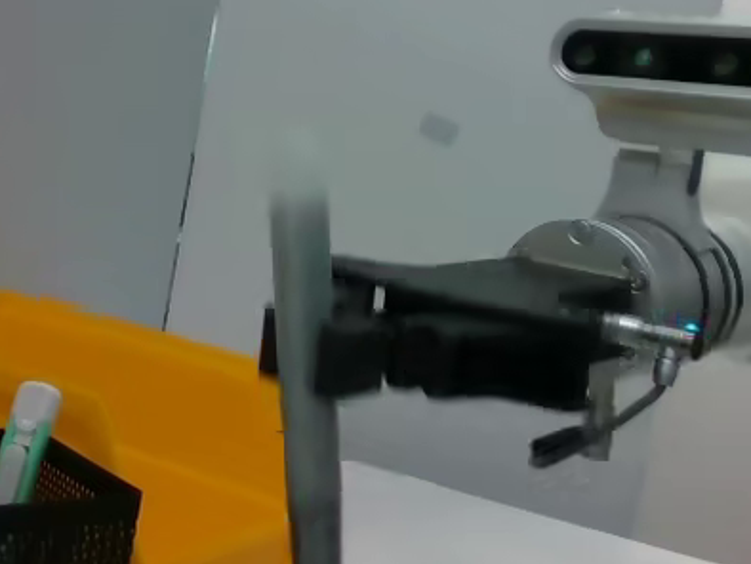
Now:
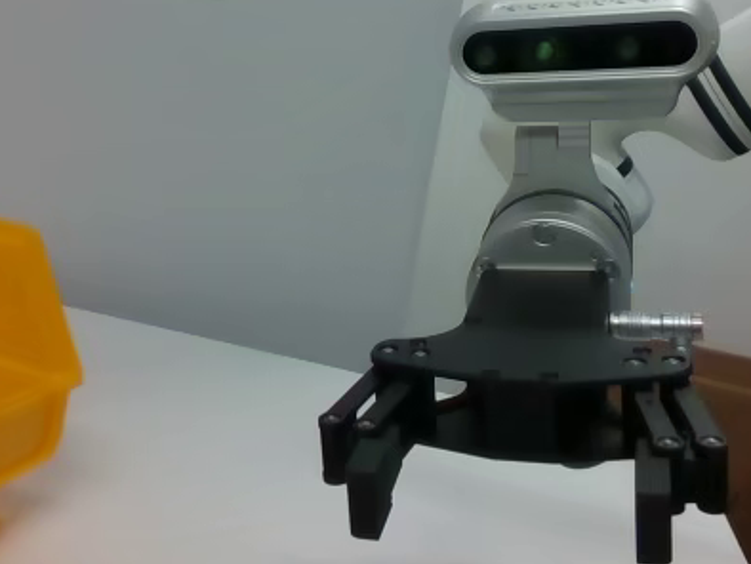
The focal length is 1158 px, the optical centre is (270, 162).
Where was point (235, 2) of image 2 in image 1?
[462, 150]
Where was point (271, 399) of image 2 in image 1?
[503, 548]
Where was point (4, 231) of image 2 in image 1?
[248, 366]
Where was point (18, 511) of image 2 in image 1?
out of view
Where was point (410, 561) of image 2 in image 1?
out of view
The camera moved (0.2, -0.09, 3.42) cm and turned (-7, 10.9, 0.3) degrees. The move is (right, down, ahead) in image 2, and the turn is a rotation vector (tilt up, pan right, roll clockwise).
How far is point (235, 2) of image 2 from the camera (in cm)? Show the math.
Same point in image 1: (462, 150)
Lens distortion: small
Without the rotation = (462, 150) rotated by (7, -10.9, -0.3) degrees = (240, 8)
Shift in y = 8 − 2 = 6 px, too small to triangulate
Estimated depth ≈ 90.8 cm
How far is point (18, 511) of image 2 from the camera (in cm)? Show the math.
Same point in image 1: out of view, so can't triangulate
Estimated depth ≈ 50.8 cm
